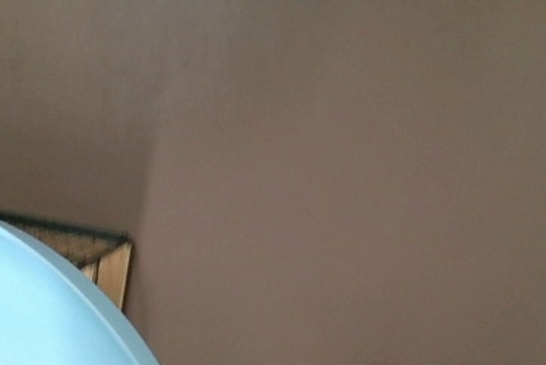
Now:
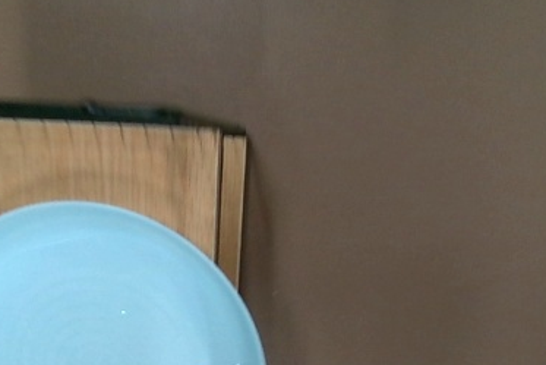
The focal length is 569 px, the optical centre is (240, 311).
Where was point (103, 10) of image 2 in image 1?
[28, 139]
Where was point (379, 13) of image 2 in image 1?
[237, 171]
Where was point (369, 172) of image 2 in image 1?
[223, 282]
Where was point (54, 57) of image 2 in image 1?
out of view
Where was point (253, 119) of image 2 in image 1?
[139, 233]
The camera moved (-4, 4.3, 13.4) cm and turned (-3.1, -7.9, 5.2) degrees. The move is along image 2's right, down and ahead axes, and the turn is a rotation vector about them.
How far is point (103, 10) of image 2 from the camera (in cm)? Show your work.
In image 1: (28, 139)
Lens distortion: small
Without the rotation = (28, 139) rotated by (3.1, 7.9, -5.2) degrees = (95, 129)
Parallax in y = 129 - 10 = 119 px
Pixels from centre = 129 - 311 = -182 px
Depth = (focal length * move down - pixels from centre * move ahead) / parallax = (569 * 4.3 - (-182) * 13.4) / 119 = (2446.7 - (-2438.8)) / 119 = 4885.5 / 119 = 41.1 cm
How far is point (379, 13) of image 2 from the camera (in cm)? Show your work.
In image 1: (237, 171)
Lens distortion: small
Without the rotation = (237, 171) rotated by (3.1, 7.9, -5.2) degrees = (302, 134)
Parallax in y = 134 - 13 = 121 px
Pixels from centre = 134 - 311 = -177 px
Depth = (focal length * move down - pixels from centre * move ahead) / parallax = (569 * 4.3 - (-177) * 13.4) / 121 = (2446.7 - (-2371.8)) / 121 = 4818.5 / 121 = 39.8 cm
